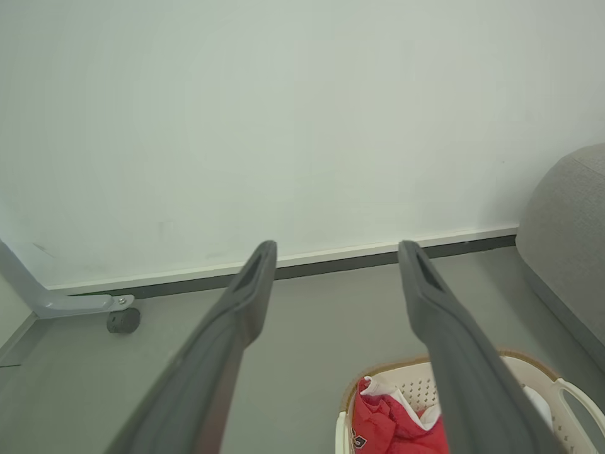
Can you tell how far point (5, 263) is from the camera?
24.7 inches
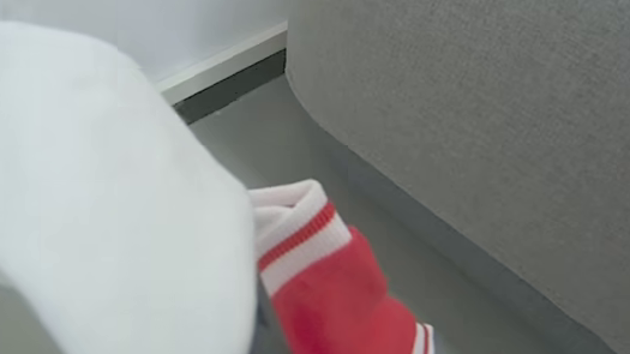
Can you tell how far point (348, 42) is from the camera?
16.8 inches
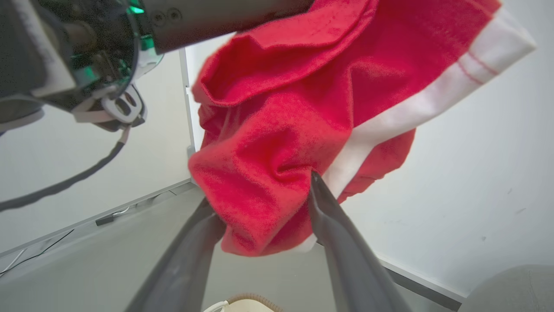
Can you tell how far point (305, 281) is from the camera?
25.2 inches
